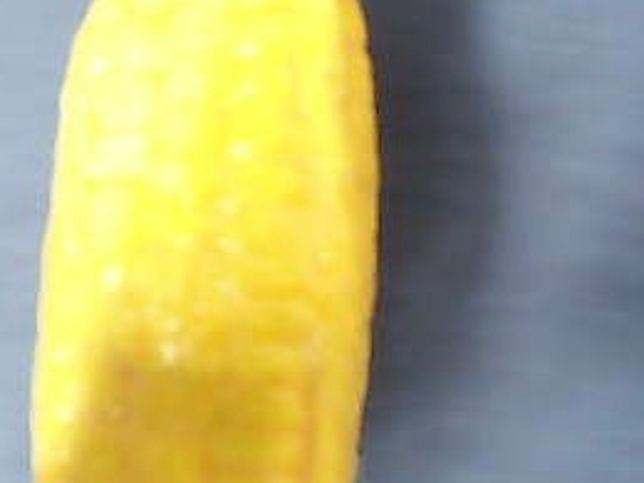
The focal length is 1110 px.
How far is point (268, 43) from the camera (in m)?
0.11
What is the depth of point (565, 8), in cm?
13.1
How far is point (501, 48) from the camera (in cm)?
13.3
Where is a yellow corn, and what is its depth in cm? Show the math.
Pixel: (209, 263)
Endpoints: (34, 384), (361, 392)
Span in the image = √((361 − 34)² + (392 − 384)²) = 327 px
Real span ≈ 3.3 cm
Depth = focal length × real span / span in the image = 1110 × 3.3 / 327 = 11.2 cm
